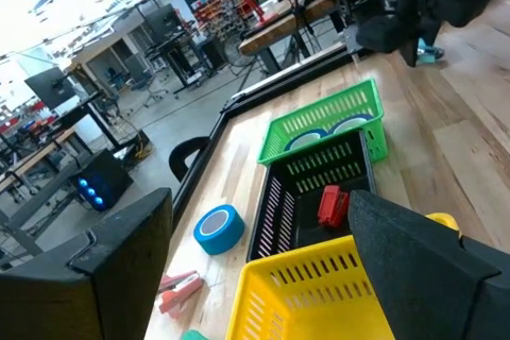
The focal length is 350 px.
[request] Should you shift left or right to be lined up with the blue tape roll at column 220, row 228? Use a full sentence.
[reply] The lateral correction needed for the blue tape roll at column 220, row 228 is to the left.
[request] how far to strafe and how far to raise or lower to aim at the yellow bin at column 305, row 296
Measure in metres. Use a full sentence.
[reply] You point straight at the yellow bin at column 305, row 296 after moving 0.047 m right and 0.146 m down.
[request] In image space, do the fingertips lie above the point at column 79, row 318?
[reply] Yes.
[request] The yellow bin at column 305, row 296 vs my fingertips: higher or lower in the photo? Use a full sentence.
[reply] In the photo, the yellow bin at column 305, row 296 appears lower than the fingertips.
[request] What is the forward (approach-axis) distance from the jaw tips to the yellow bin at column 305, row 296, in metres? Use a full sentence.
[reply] Along the gripper's pointing direction, the yellow bin at column 305, row 296 lies ahead of the fingertips by 0.120 m.
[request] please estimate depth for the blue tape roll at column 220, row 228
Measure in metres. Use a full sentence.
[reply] The camera depth at the blue tape roll at column 220, row 228 is 0.407 m.
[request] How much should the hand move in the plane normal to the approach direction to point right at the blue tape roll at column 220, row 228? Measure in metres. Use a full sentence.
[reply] Aligning the claw with the blue tape roll at column 220, row 228 in the gripper frame takes 0.026 m left and 0.169 m down.
